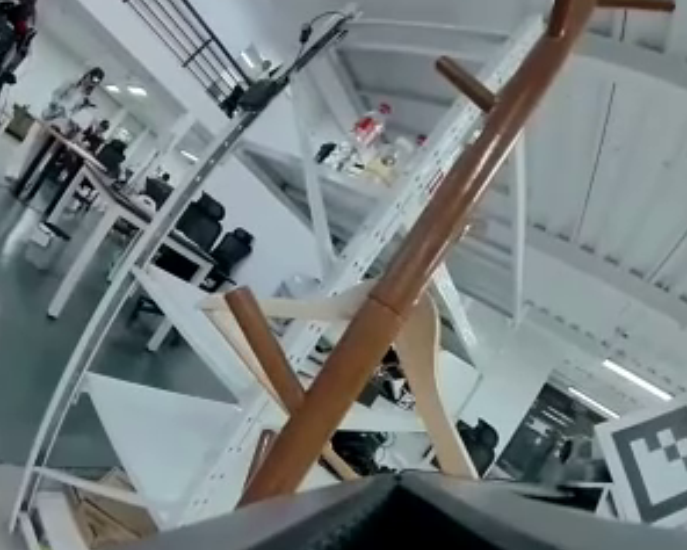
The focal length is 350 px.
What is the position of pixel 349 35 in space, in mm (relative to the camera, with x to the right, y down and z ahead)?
(1, -722, 970)

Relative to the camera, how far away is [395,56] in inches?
35.20

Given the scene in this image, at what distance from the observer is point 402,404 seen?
4.699 feet

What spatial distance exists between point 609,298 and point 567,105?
2224 millimetres

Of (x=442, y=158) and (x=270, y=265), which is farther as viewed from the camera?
(x=270, y=265)

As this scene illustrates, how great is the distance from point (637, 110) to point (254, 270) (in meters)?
4.401

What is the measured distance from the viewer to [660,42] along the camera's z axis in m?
1.032

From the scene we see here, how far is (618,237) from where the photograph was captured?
2291 millimetres

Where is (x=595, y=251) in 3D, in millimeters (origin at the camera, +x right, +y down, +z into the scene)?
(2229, -256, 2666)

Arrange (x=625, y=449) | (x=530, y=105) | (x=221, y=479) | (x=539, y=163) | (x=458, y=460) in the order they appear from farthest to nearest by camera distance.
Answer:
(x=539, y=163), (x=221, y=479), (x=530, y=105), (x=458, y=460), (x=625, y=449)

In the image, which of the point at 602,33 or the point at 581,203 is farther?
the point at 581,203

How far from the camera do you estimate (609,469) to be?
12.9 centimetres

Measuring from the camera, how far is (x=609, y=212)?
2.172m

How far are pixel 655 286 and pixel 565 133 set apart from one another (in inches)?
65.86

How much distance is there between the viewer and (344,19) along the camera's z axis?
37.98 inches

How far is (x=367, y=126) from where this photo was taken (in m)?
0.811

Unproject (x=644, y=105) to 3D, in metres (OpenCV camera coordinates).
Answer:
(1.487, -0.923, 1.338)

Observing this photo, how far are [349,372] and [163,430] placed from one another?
36.70 inches

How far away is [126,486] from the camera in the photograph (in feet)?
3.310

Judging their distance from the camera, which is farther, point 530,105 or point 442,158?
point 442,158

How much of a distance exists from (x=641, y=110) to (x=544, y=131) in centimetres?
70.3

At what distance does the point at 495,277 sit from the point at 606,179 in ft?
3.856

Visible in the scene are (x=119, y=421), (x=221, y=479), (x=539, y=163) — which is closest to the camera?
(x=221, y=479)
